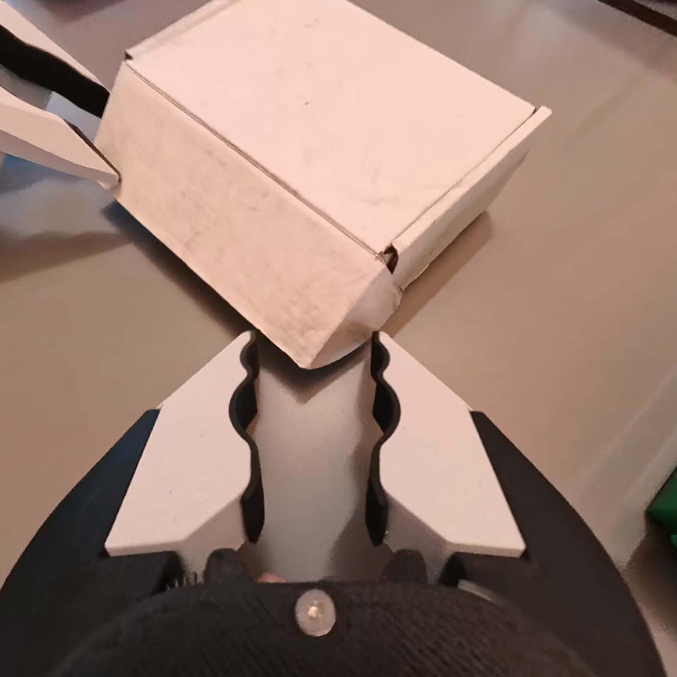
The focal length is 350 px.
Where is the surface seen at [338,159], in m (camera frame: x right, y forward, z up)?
(-0.001, 0.145, 0.068)

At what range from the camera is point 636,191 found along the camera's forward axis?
230 millimetres

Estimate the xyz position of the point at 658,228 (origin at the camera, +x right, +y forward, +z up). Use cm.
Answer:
(17.8, 21.9, 5.9)

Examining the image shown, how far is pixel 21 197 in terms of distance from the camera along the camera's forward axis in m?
0.19

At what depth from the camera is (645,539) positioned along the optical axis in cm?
14.6

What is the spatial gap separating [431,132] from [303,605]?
0.17m

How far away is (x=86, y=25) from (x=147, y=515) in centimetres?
34.5

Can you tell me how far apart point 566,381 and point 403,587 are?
15.7 cm

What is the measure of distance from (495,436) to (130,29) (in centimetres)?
34.5

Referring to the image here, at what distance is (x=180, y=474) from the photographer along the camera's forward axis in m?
0.07

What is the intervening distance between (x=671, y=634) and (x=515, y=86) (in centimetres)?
30.7

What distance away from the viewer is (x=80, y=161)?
151 mm

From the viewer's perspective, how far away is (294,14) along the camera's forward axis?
0.18 meters

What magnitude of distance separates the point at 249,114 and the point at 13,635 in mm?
172

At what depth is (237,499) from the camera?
65mm

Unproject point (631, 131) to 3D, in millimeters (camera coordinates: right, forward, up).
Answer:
(185, 252, 129)

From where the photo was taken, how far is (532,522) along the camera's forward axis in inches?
2.58

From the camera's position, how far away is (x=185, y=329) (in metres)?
0.17
